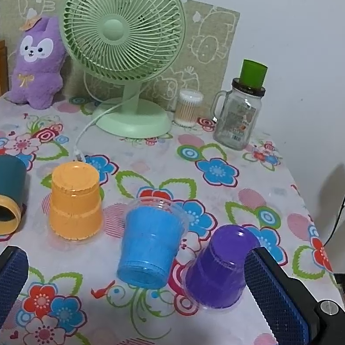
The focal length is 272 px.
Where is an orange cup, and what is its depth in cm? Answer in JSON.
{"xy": [75, 200], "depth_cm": 28.1}
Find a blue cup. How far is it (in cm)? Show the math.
Pixel: (151, 244)
Opposite edges: (123, 234), (177, 252)
Apparent span = sqrt((177 - 123)^2 + (252 - 234)^2) = 57 px
Actual span: about 6.0 cm
Depth = focal length * actual span / apparent span = 272 * 6.0 / 57 = 28.6 cm
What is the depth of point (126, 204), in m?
0.382
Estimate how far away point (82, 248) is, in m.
0.311
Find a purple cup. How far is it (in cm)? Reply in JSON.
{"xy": [219, 271], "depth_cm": 23.3}
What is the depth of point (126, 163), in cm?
46.2
